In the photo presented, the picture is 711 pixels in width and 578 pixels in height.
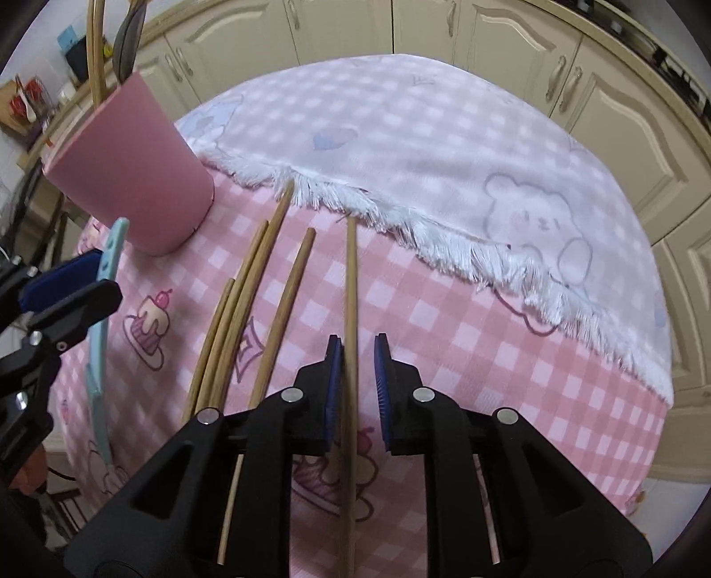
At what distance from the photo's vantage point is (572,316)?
114 mm

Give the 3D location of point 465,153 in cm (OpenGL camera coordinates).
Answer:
(7.1, 8.0, -16.0)

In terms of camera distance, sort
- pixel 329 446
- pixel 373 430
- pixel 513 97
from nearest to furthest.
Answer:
pixel 329 446
pixel 373 430
pixel 513 97

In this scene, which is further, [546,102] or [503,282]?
[546,102]

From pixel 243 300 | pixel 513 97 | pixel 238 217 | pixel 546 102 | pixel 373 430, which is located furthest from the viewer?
pixel 546 102

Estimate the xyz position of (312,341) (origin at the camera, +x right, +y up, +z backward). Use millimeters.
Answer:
(-22, -33, -130)

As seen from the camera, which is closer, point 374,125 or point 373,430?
point 373,430

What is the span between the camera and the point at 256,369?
127 mm

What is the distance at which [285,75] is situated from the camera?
0.733ft

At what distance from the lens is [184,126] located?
8.40 inches

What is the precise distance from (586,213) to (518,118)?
0.320ft

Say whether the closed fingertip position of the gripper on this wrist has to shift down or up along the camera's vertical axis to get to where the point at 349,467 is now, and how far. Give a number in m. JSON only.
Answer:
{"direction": "down", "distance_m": 0.055}

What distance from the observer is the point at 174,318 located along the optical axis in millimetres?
141

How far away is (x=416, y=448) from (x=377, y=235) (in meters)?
0.107

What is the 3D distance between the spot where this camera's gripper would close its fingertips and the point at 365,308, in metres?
0.020

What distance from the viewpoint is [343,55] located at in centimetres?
89.4

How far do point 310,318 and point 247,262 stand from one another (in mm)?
49

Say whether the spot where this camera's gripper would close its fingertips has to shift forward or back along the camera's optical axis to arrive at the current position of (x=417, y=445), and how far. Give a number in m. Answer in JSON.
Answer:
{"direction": "back", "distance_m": 0.063}

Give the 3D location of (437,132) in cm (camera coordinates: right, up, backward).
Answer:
(5.5, 10.0, -17.0)

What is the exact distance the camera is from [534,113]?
6.82 inches

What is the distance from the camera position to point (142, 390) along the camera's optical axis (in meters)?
0.125

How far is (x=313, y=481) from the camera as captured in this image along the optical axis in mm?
104

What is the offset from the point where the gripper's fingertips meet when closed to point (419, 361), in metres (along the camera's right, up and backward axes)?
(0.028, -0.004, 0.007)

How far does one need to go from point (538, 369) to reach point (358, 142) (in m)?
0.174

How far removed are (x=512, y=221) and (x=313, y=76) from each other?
8.80 inches

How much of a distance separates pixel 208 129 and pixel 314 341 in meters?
0.217

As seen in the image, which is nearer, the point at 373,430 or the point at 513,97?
the point at 373,430
